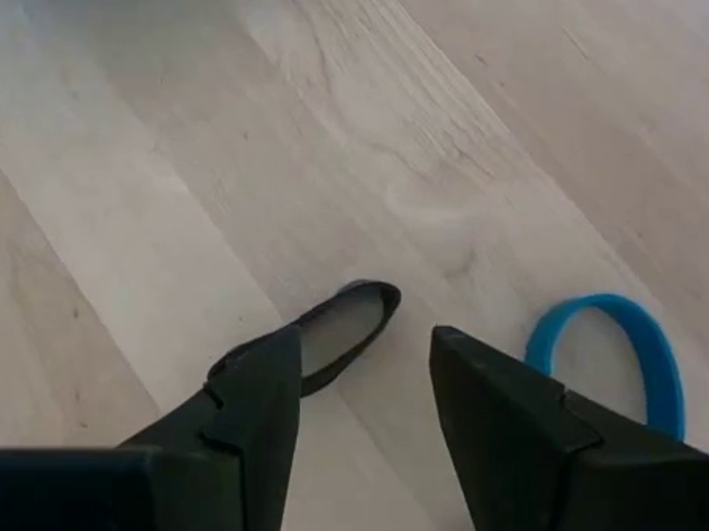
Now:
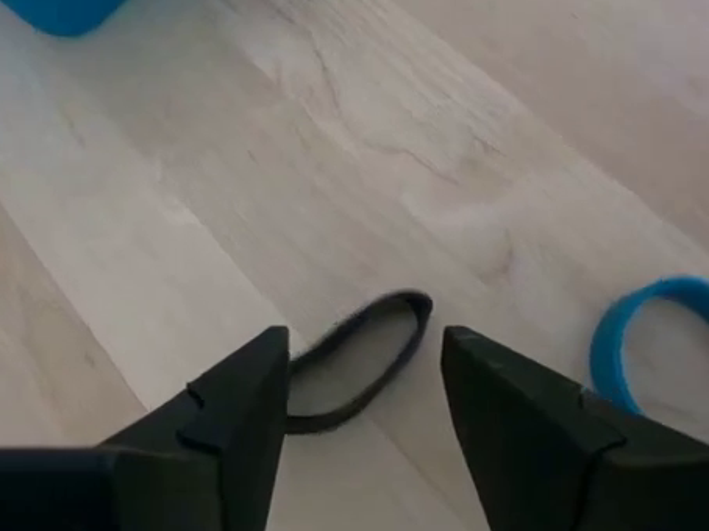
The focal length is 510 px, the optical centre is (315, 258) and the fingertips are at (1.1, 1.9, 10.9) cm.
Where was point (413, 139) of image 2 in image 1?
[399, 138]
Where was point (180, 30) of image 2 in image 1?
out of view
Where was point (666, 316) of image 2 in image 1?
[592, 323]
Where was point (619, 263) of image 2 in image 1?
[560, 273]
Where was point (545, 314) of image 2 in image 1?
[494, 313]
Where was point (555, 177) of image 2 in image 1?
[520, 192]
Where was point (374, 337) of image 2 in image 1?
[343, 316]
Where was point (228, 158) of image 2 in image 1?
[222, 133]
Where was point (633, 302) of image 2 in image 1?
[568, 309]
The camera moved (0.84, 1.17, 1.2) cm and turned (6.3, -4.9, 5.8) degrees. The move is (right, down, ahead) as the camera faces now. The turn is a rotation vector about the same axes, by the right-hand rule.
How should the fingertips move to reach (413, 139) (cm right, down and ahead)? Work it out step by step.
Same point in image 1: (399, 138)
Lens distortion: small
With the camera's turn undone = (399, 138) rotated by (-6.3, 4.9, -5.8) degrees = (433, 184)
Parallax in y = 184 - 139 = 45 px
Pixels from centre = 184 - 258 = -74 px
Depth = (focal length * move down - pixels from centre * move ahead) / parallax = (510 * 1.17 - (-74) * 1.2) / 45 = (596.7 - (-88.8)) / 45 = 685.5 / 45 = 15.2 cm
Right of the camera = (x - centre x) * depth / focal length = (413 - 315) * 15.2 / 510 = 2.9 cm
Down from the camera = (y - centre y) * depth / focal length = (139 - 258) * 15.2 / 510 = -3.5 cm
Offset = (right, down, depth) - fingertips = (2.9, -3.5, 15.2) - (1.1, 1.9, 10.9) = (1.8, -5.4, 4.3) cm
Between the fingers? no
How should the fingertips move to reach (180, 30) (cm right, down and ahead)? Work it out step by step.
Same point in image 1: out of view, so can't triangulate
Depth by eye ≈ 17.5 cm
Right of the camera = (x - centre x) * depth / focal length = (180 - 315) * 17.5 / 510 = -4.6 cm
Down from the camera = (y - centre y) * depth / focal length = (30 - 258) * 17.5 / 510 = -7.8 cm
Offset = (right, down, depth) - fingertips = (-4.6, -7.8, 17.5) - (1.1, 1.9, 10.9) = (-5.7, -9.7, 6.6) cm
Between the fingers? no
